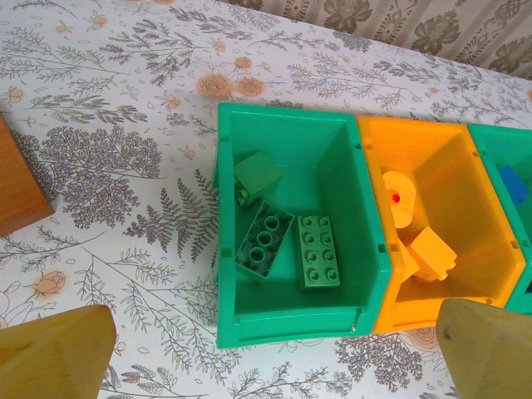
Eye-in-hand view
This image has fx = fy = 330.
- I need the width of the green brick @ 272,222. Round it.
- 3 cm.
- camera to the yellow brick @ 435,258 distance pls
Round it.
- 29 cm.
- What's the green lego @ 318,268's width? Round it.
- 3 cm.
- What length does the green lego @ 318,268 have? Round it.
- 6 cm.
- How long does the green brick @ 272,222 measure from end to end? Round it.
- 7 cm.
